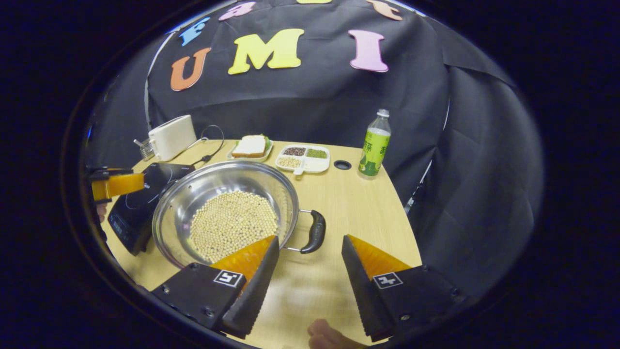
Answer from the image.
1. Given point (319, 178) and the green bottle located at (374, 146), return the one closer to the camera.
the green bottle located at (374, 146)
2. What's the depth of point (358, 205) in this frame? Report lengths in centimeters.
33.8 centimeters
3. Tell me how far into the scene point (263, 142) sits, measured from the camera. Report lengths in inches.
20.6 inches
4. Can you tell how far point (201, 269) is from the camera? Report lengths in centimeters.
6.3 centimeters
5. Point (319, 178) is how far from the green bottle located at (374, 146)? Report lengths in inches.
6.9 inches
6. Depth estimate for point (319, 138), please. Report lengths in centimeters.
72.3 centimeters
